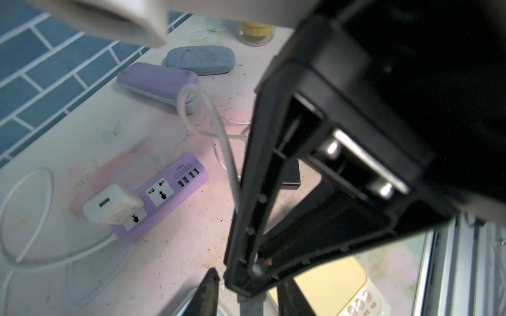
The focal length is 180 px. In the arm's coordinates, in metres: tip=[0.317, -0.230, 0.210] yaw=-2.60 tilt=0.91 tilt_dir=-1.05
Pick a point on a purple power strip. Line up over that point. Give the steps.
Purple power strip: pixel (164, 197)
Going straight down, the gripper lands at: (244, 262)
Offset right in the image: about -0.127 m
Offset up in the image: about 0.088 m
Image right, in the arm's axes = (cos(yaw), sin(yaw)) = (cos(-2.60), sin(-2.60)) = (-0.857, -0.516)
Image up, in the arm's axes = (-sin(yaw), cos(yaw)) = (0.516, -0.857)
Move = offset right * image right + offset up * image up = -0.127 * (-0.857, -0.516) + 0.088 * (0.516, -0.857) = (0.154, -0.010) m
Target = tip + move = (0.317, -0.230) + (0.154, -0.010) = (0.471, -0.240) m
Length of the move = sqrt(0.154^2 + (-0.010)^2) = 0.154 m
Lined up already (within 0.02 m)? 0.154 >= 0.02, so no
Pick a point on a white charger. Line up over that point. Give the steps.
White charger: pixel (112, 203)
Going straight down, the gripper lands at: (244, 262)
Offset right in the image: about -0.164 m
Offset up in the image: about 0.063 m
Image right, in the arm's axes = (cos(yaw), sin(yaw)) = (cos(-2.60), sin(-2.60)) = (-0.857, -0.516)
Image up, in the arm's axes = (-sin(yaw), cos(yaw)) = (0.516, -0.857)
Move = offset right * image right + offset up * image up = -0.164 * (-0.857, -0.516) + 0.063 * (0.516, -0.857) = (0.173, 0.031) m
Target = tip + move = (0.317, -0.230) + (0.173, 0.031) = (0.490, -0.199) m
Length of the move = sqrt(0.173^2 + 0.031^2) = 0.176 m
Lined up already (within 0.02 m)? 0.176 >= 0.02, so no
